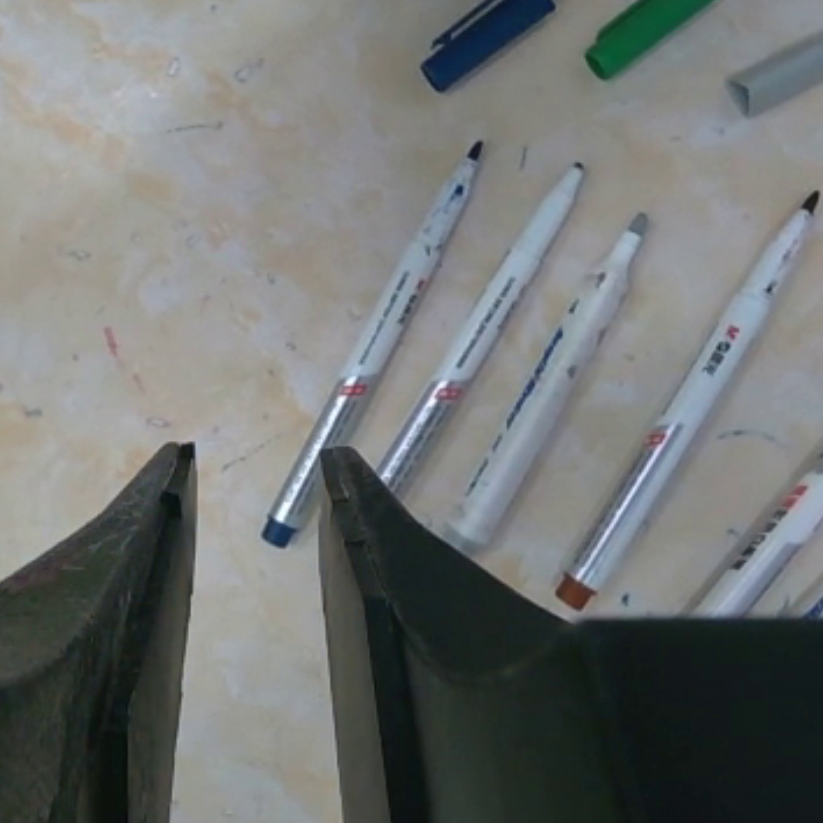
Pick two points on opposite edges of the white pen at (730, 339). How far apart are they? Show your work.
Actual size ~ 13.4 cm
Endpoints: (572, 604), (817, 196)
Size in the image = sqrt((817 - 572)**2 + (604 - 196)**2) = 476 px
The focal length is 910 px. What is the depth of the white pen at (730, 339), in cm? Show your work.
Distance from the camera = focal length * actual size / size in the image = 910 * 13.4 / 476 = 25.6 cm
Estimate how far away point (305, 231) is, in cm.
28.6
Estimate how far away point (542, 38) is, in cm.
27.6
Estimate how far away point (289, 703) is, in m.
0.276
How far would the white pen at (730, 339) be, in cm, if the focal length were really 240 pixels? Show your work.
Distance from the camera = focal length * actual size / size in the image = 240 * 13.4 / 476 = 6.8 cm
